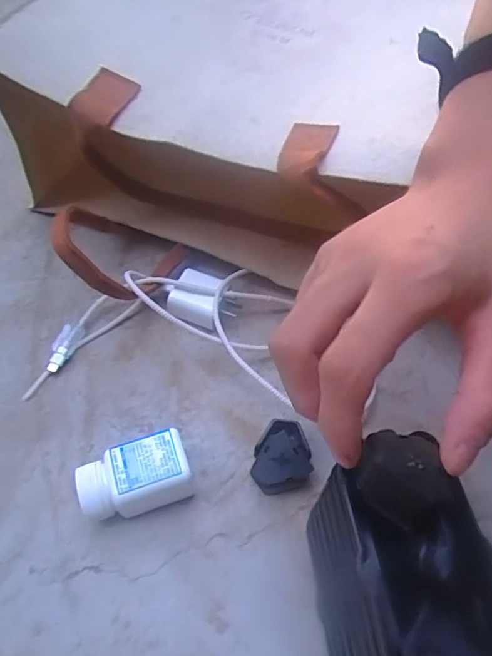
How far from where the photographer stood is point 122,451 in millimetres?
308

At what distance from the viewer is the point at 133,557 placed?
306 millimetres

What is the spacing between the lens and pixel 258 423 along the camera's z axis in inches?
14.40

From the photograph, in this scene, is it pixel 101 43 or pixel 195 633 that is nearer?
pixel 195 633

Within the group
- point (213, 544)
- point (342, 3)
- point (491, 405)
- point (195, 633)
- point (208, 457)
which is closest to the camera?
point (491, 405)

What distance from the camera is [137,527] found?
12.42 inches

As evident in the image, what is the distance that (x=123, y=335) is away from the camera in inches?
16.02

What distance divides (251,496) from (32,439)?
0.537 feet

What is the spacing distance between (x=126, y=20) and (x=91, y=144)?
0.131m

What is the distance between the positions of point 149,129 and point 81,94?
59 mm

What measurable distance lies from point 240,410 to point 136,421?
0.079m

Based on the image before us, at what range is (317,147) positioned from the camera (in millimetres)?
333

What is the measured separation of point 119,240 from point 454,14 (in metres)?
0.372

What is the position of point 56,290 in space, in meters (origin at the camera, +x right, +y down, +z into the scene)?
(-0.169, -0.034, 0.432)

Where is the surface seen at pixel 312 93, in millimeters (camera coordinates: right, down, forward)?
(52, -185, 380)

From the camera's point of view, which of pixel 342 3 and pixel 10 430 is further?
pixel 342 3

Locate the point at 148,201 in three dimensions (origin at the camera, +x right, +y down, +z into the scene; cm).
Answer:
(-9.1, -11.7, 44.7)

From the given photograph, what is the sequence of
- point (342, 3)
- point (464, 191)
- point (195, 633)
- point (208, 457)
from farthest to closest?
1. point (342, 3)
2. point (208, 457)
3. point (195, 633)
4. point (464, 191)

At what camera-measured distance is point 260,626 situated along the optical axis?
11.22 inches

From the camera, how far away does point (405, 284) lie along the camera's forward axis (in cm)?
16.7

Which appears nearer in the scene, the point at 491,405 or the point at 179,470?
the point at 491,405

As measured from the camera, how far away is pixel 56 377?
14.94 inches

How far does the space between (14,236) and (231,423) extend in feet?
0.950
